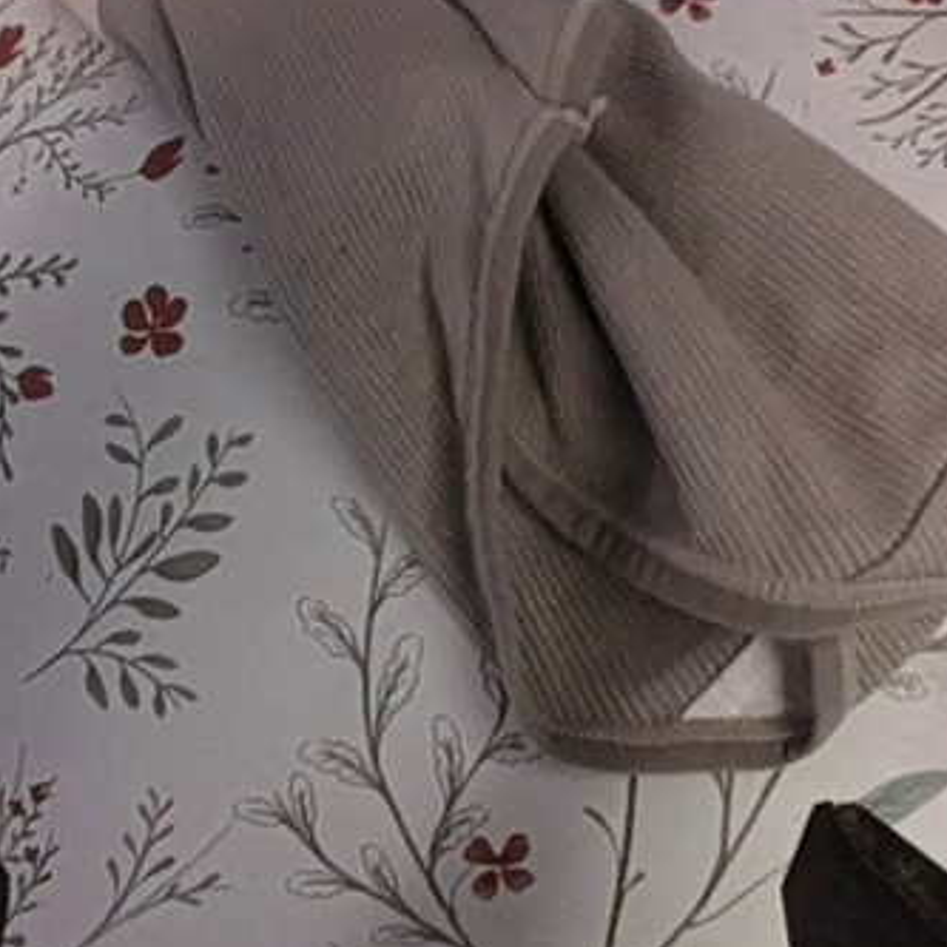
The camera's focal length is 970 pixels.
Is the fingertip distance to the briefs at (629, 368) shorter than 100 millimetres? yes
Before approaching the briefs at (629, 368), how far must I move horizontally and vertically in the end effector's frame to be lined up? 35 millimetres to the right, 28 millimetres up
